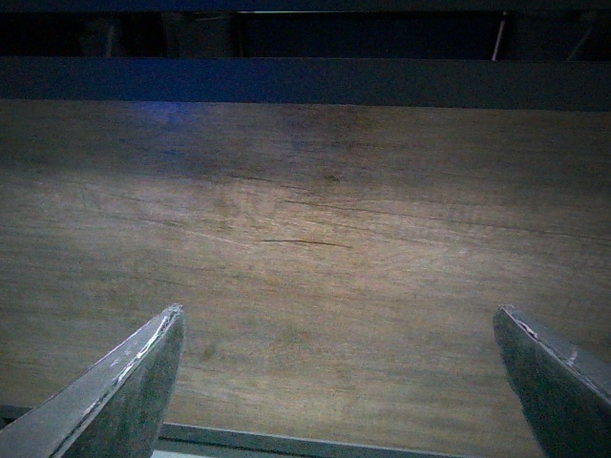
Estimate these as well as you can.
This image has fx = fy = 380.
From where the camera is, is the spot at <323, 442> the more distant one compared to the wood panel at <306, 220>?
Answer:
yes
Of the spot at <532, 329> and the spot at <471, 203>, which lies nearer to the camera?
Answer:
the spot at <532, 329>
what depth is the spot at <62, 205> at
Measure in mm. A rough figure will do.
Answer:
357 millimeters
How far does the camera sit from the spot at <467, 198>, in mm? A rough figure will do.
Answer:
304 millimeters
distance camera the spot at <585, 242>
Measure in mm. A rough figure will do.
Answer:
309 millimeters
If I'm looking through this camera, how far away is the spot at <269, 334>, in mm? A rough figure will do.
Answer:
411 millimeters
